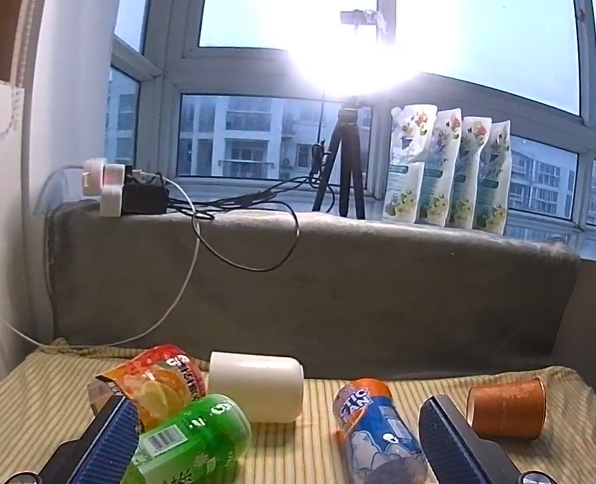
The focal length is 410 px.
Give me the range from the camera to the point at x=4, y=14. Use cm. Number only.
42.3
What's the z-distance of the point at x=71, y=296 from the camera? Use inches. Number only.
20.7
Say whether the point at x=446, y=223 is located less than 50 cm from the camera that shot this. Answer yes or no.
No
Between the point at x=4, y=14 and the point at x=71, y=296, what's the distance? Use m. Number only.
0.458
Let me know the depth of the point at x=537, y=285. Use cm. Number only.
57.0
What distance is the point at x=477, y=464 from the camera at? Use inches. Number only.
3.1
